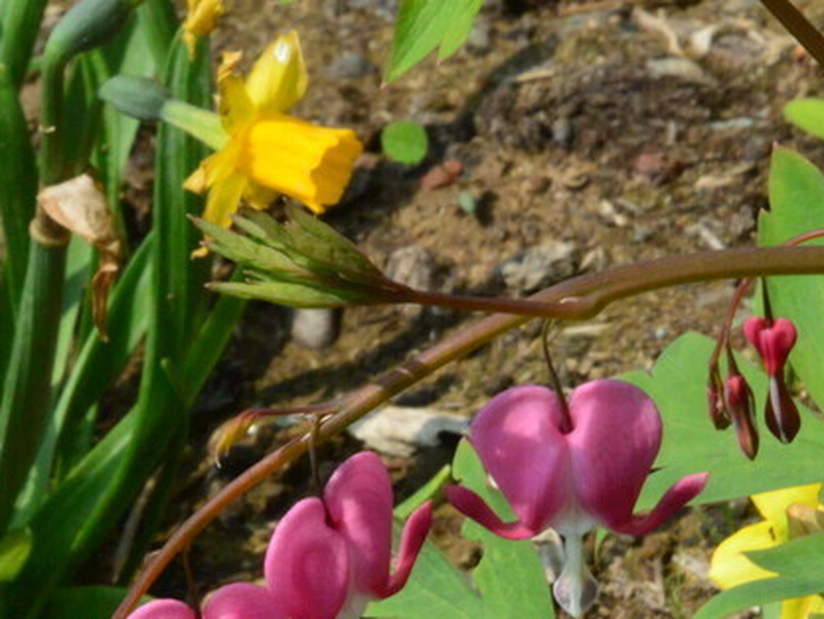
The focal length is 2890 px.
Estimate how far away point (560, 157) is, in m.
0.560
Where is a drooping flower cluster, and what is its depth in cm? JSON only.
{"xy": [317, 610], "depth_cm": 29.0}
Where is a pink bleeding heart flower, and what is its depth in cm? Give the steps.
Pixel: (570, 473)
Edges: (449, 499), (704, 475)
Size in pixels = sqrt((704 - 449)^2 + (499 - 475)^2) = 256 px
True size ≈ 2.6 cm
Depth = focal length * true size / size in pixels = 2890 * 2.6 / 256 = 29.4 cm
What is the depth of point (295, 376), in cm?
53.0
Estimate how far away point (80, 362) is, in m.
0.496
